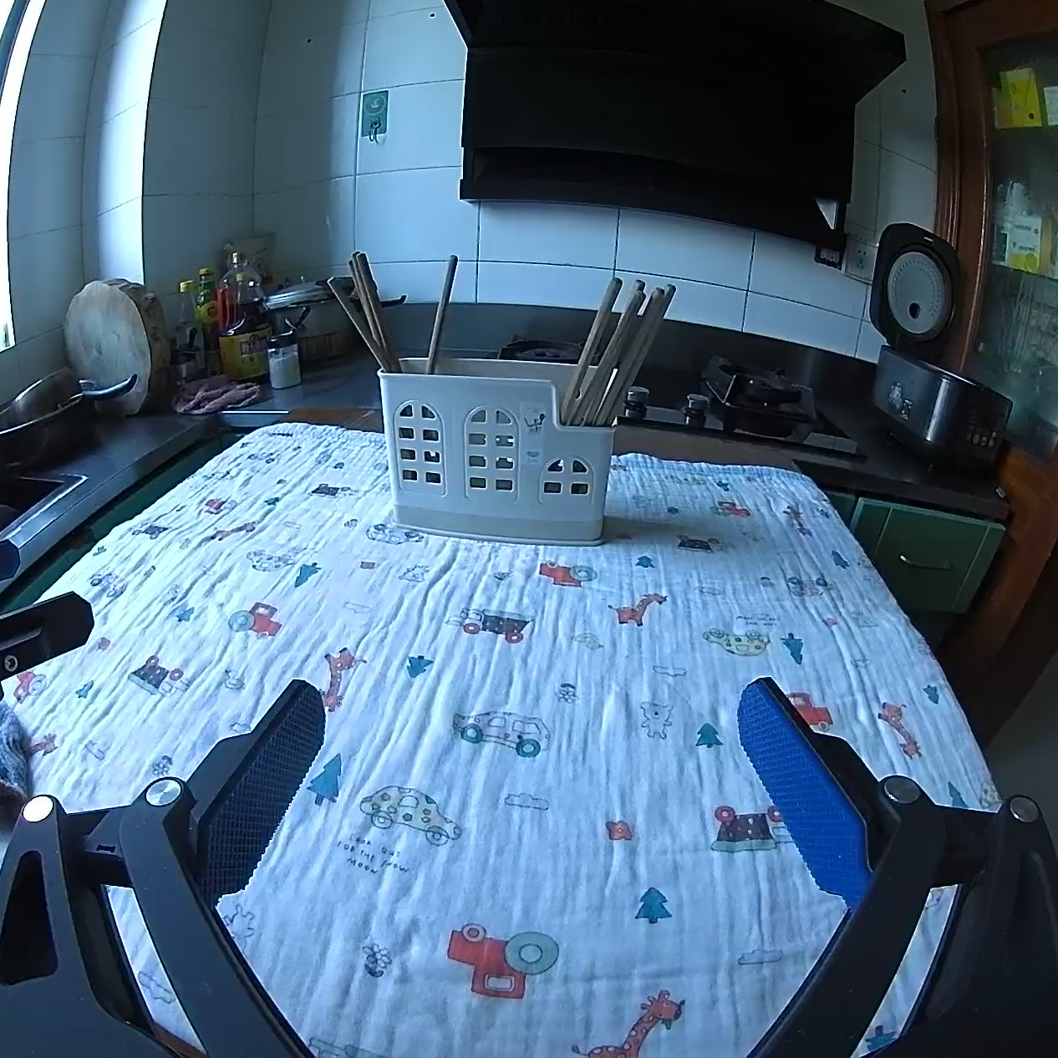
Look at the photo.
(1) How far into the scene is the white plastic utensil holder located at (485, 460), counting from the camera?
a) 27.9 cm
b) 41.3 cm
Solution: b
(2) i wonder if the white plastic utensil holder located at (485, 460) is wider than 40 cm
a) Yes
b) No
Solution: b
